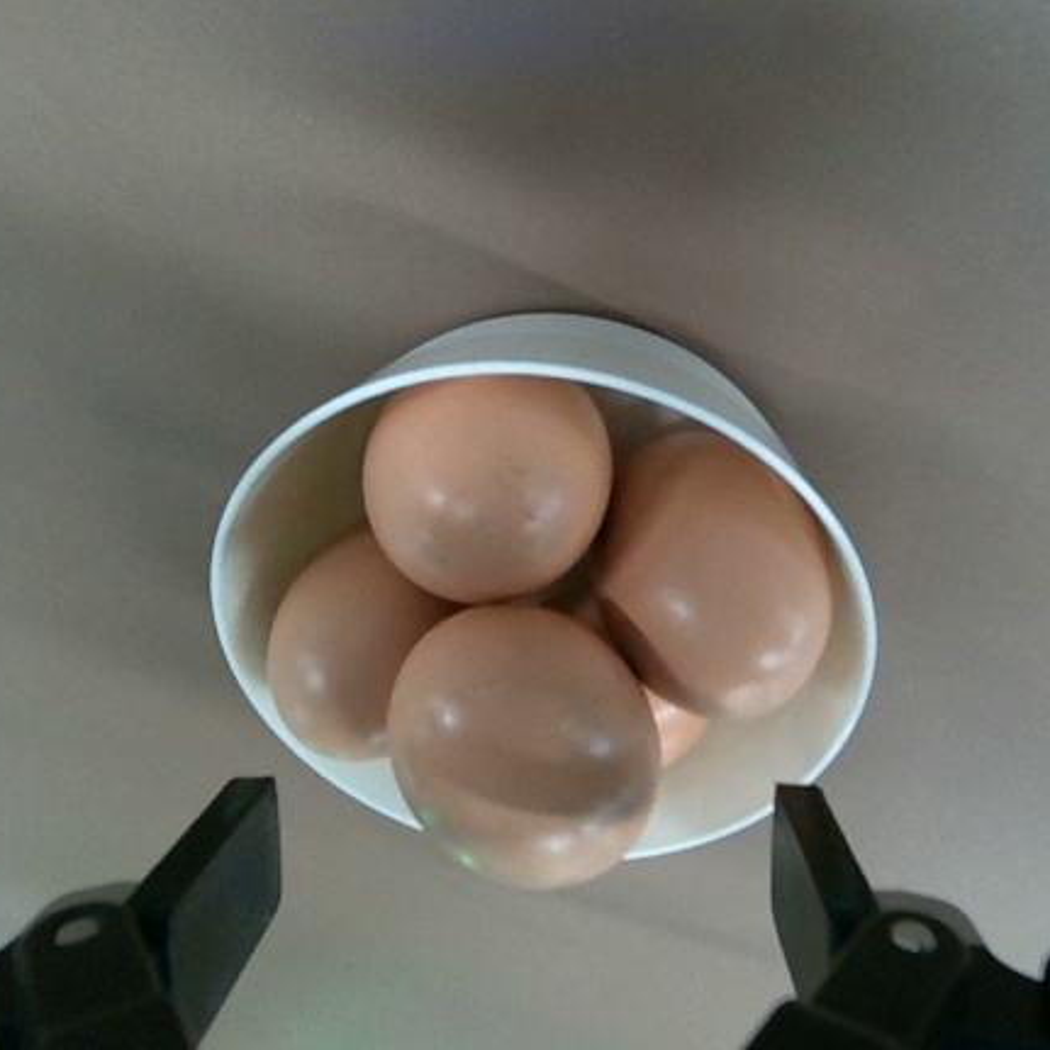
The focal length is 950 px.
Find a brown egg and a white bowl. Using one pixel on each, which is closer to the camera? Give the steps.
Brown egg: at (483, 466), depth ≈ 14.4 cm
White bowl: at (293, 500), depth ≈ 17.5 cm
Compare the depths: 14.4 < 17.5
Closer: brown egg
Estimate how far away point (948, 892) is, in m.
0.272
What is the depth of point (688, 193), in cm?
16.8
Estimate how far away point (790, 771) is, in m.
0.183
